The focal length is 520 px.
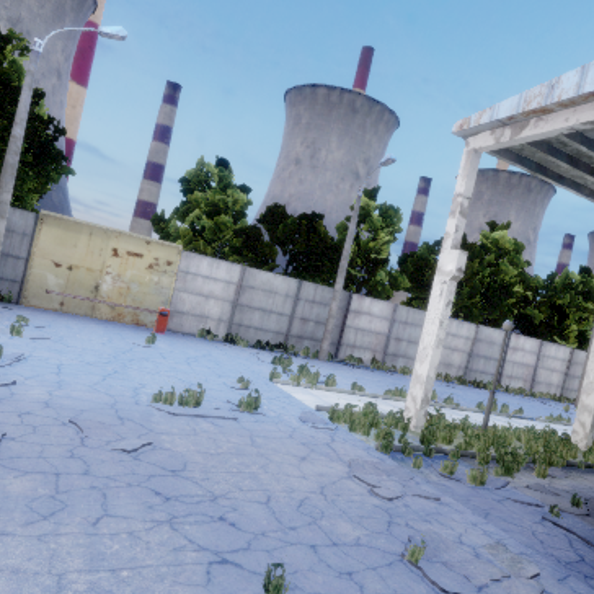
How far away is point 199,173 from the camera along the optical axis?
3847 cm

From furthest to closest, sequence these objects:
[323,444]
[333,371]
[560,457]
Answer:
1. [333,371]
2. [560,457]
3. [323,444]

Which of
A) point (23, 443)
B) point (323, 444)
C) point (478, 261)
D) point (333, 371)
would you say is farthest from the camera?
point (478, 261)

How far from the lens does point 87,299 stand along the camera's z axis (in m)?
21.2

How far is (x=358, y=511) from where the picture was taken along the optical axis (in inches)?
278

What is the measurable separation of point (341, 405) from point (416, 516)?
7589mm

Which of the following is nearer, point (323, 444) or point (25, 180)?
point (323, 444)

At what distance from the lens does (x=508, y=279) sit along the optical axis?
119ft

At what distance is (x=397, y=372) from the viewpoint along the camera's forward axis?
94.5 feet

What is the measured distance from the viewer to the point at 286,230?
28.1 meters

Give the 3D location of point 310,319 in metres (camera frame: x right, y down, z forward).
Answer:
(0.78, 1.18, 26.86)

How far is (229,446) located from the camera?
8.80m

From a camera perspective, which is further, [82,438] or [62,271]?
[62,271]

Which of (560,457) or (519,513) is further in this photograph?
(560,457)

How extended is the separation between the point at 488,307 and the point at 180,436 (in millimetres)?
27604

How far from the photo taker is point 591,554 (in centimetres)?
723

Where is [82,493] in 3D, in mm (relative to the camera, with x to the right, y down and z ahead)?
(-2378, 2208, 5936)

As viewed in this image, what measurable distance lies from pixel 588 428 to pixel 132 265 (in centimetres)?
1890

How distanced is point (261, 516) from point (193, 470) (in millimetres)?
1484

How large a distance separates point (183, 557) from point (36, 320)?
15.7m

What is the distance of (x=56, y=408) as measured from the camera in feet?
29.2

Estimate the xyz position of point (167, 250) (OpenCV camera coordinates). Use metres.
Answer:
(-5.74, -2.03, 23.90)

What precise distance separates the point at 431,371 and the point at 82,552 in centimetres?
1029
